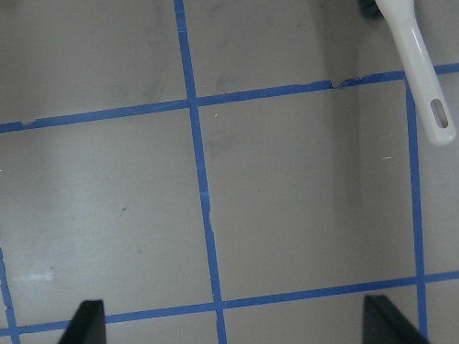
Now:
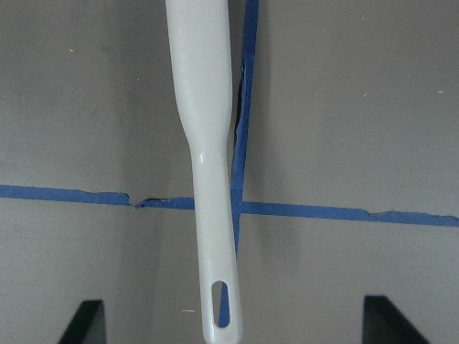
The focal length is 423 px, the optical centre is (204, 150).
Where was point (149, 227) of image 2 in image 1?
[349, 101]
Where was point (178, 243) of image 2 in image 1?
[372, 109]
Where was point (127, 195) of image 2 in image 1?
[330, 81]
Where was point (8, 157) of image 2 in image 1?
[244, 71]
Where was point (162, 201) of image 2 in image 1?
[356, 80]
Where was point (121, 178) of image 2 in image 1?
[324, 69]
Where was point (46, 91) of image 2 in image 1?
[263, 17]
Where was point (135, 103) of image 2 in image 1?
[326, 13]
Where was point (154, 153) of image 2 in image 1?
[345, 46]
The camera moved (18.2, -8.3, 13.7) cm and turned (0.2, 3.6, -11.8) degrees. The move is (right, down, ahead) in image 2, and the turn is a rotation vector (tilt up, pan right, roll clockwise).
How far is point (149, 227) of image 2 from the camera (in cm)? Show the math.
Match in image 1: (349, 101)
Lens distortion: small
With the camera's turn undone = (349, 101) rotated by (-0.2, -3.6, 11.8) degrees = (327, 131)
Disparity in x = 327 − 149 = 178 px
Pixels from centre = 327 − 204 = 123 px
Depth = (focal length × move right − pixels from centre × move ahead) / disparity = (423 × 18.2 − 123 × 13.7) / 178 = (7698.6 − 1685.1) / 178 = 6013.5 / 178 = 33.8 cm
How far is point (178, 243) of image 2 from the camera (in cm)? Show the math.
Match in image 1: (372, 109)
Lens distortion: small
With the camera's turn undone = (372, 109) rotated by (-0.2, -3.6, 11.8) degrees = (347, 143)
Disparity in x = 347 − 178 = 169 px
Pixels from centre = 347 − 204 = 143 px
Depth = (focal length × move right − pixels from centre × move ahead) / disparity = (423 × 18.2 − 143 × 13.7) / 169 = (7698.6 − 1959.1) / 169 = 5739.5 / 169 = 34.0 cm
